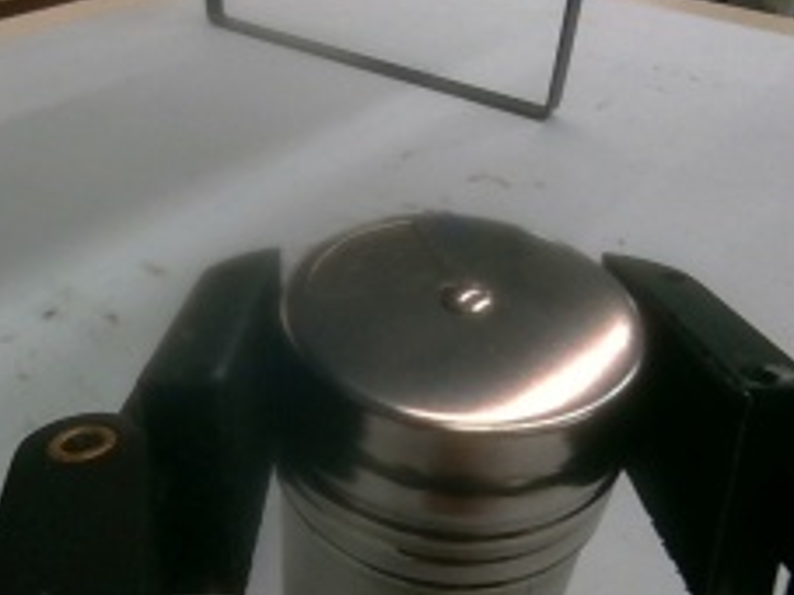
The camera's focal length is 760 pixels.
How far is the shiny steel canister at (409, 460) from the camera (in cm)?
7.2
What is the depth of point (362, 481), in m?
0.067
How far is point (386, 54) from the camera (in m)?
0.383
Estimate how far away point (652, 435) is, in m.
0.085
